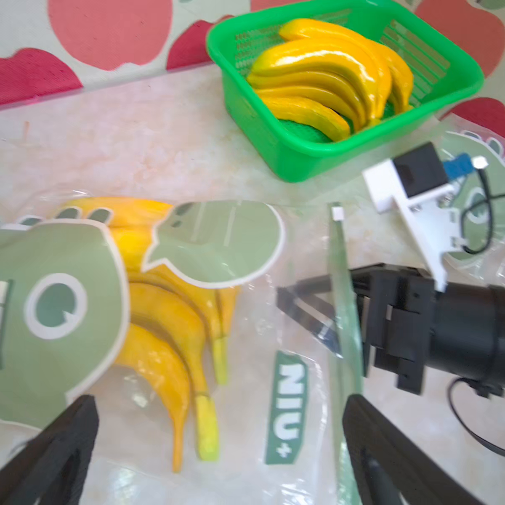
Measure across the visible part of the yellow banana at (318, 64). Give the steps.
Real span: about 15.3 cm
Edges: (275, 46), (379, 90)
Apparent span = sqrt((379 - 275)^2 + (90 - 46)^2) = 113 px
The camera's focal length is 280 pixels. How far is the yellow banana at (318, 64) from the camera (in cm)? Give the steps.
Distance from the camera = focal length * real span / apparent span = 280 * 15.3 / 113 = 37.9 cm
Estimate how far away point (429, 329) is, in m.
0.167
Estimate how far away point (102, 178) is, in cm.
37.9
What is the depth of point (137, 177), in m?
0.385
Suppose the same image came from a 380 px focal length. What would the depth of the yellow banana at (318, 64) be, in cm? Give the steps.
Distance from the camera = focal length * real span / apparent span = 380 * 15.3 / 113 = 51.5 cm
